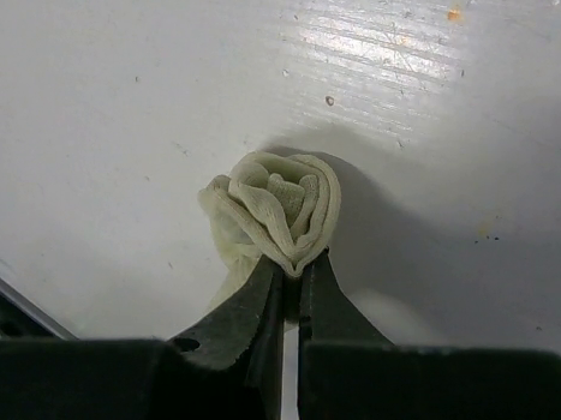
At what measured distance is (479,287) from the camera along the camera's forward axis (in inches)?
5.41

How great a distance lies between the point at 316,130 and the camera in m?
0.145

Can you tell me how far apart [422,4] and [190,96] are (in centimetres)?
9.3

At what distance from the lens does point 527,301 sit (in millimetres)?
130

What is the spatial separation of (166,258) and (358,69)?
0.511ft

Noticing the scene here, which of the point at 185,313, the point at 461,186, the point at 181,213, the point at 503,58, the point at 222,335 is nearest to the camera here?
the point at 222,335

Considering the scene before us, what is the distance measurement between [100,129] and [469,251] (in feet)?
0.559

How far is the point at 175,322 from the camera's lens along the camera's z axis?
0.276 meters

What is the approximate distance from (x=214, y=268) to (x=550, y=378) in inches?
7.77

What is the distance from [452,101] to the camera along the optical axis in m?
0.115

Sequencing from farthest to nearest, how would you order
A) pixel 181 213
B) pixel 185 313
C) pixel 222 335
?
pixel 185 313
pixel 181 213
pixel 222 335

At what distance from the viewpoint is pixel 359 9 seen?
0.386 feet

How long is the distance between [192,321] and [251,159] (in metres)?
0.139

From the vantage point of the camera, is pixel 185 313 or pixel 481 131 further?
pixel 185 313

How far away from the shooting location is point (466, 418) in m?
0.030

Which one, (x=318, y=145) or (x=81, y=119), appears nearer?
(x=318, y=145)

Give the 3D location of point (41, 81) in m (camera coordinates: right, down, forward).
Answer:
(-0.115, -0.062, 0.233)

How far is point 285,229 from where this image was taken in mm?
132

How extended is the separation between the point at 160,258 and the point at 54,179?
8.6 cm

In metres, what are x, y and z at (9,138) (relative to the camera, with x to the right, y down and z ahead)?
(-0.160, -0.042, 0.289)

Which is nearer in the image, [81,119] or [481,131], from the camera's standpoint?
[481,131]

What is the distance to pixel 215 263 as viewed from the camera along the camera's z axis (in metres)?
0.219

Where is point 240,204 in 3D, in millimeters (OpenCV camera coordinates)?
(-11, -2, 140)
